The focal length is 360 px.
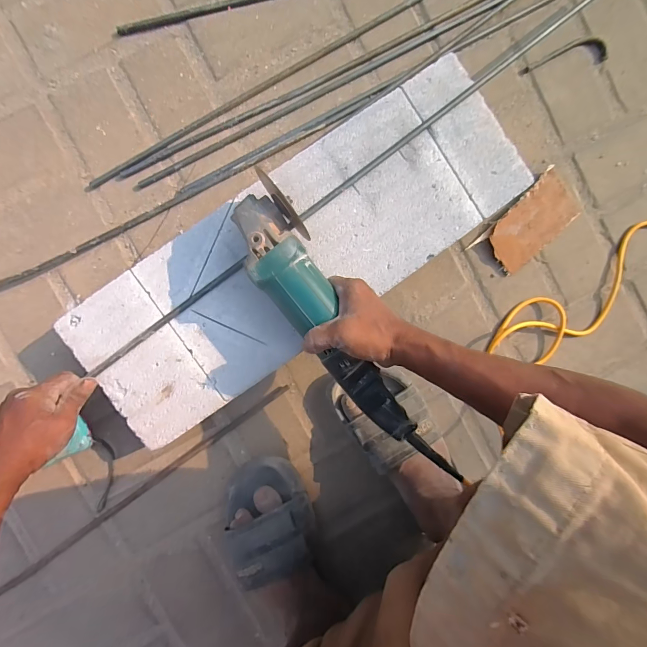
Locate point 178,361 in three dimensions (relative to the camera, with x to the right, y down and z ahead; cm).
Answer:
(-18.0, 4.7, 44.1)

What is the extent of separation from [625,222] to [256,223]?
1.861 feet

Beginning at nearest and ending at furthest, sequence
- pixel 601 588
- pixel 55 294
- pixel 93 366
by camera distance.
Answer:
pixel 601 588
pixel 93 366
pixel 55 294

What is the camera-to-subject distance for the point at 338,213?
0.447 metres

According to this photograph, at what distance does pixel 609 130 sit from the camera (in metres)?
0.541

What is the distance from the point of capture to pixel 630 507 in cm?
11.5

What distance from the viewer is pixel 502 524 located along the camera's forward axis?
132mm

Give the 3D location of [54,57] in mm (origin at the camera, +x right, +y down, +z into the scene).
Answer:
(-362, -357, 478)

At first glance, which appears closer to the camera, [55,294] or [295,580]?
[295,580]

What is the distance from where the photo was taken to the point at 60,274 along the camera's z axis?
498mm

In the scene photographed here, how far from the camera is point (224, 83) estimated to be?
19.57 inches

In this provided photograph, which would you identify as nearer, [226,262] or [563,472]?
[563,472]

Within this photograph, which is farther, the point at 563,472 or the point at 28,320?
the point at 28,320

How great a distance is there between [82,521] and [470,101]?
0.774m

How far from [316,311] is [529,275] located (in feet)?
1.224

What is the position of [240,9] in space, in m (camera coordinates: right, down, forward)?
(-0.114, -0.432, 0.489)

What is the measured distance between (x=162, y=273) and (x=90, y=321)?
0.104 metres

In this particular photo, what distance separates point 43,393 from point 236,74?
18.72 inches

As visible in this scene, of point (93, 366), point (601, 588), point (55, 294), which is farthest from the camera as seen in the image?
point (55, 294)

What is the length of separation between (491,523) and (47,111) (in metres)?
0.669

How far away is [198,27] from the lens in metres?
0.487

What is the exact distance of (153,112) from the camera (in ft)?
1.615

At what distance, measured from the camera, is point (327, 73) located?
503 millimetres
